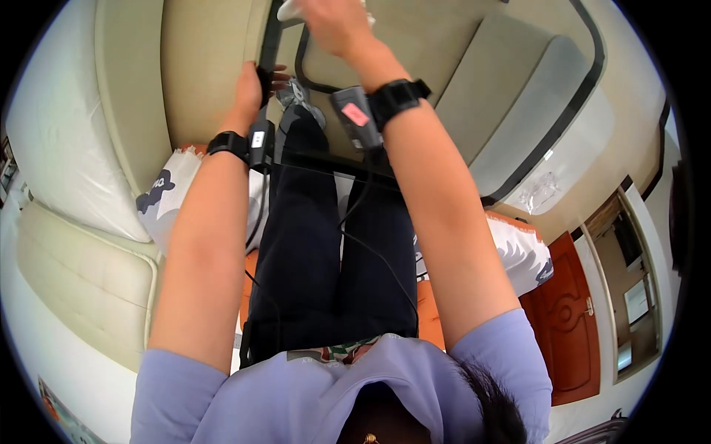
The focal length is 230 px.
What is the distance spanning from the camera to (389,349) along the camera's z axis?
0.17 m

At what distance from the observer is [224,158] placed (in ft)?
0.77

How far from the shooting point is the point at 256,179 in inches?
27.46

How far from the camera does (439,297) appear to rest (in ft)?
0.66

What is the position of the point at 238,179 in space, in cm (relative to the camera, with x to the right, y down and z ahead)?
(-12.0, -4.7, 24.4)

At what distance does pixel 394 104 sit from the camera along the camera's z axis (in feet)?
0.66

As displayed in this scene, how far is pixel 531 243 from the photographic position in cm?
106.9

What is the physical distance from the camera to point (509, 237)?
3.446ft

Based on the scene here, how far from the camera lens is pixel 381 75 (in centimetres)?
19.5

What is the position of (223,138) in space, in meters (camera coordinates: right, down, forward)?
(-0.149, -0.102, 0.247)

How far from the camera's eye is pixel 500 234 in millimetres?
1055

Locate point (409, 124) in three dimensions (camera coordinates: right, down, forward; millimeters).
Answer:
(68, -94, 204)
